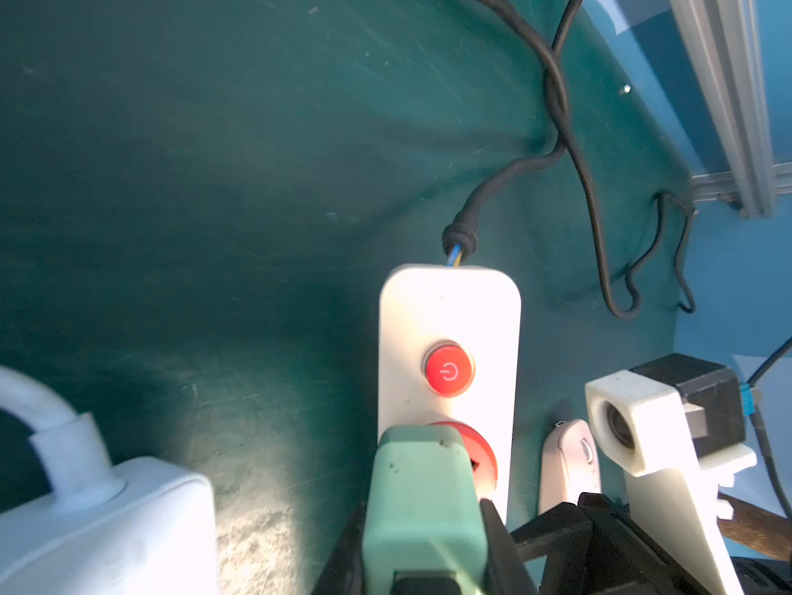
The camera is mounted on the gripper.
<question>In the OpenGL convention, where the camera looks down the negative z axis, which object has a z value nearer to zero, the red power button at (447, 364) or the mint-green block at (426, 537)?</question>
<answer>the mint-green block</answer>
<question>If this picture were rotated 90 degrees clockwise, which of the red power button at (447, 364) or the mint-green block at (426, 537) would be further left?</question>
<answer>the mint-green block</answer>
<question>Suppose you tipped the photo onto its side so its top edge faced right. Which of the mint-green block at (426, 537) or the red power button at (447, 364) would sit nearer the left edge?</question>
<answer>the mint-green block</answer>
